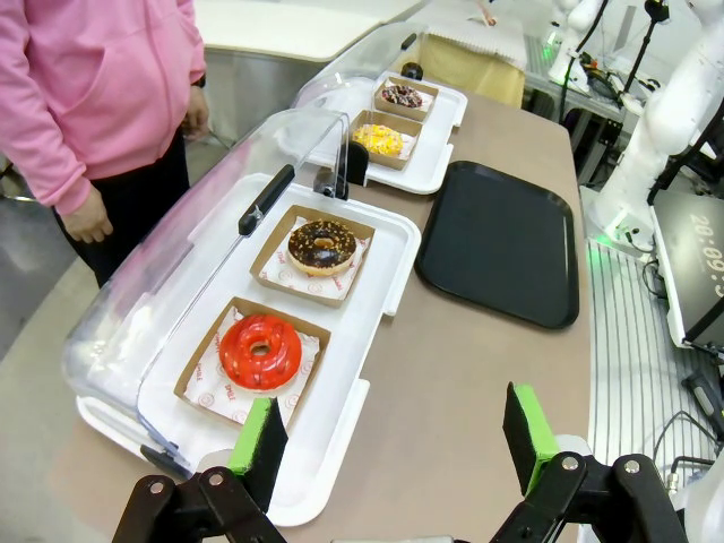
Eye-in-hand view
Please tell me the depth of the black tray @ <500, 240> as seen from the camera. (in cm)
Around 65.9 centimeters.
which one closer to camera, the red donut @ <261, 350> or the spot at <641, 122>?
The nearer one is the red donut @ <261, 350>.
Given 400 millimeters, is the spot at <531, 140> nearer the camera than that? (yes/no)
no
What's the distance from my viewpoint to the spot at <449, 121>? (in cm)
Close to 88.0 centimeters.
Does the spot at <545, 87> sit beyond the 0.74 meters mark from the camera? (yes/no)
yes
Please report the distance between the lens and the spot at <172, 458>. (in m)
I'd estimate 0.340 meters.
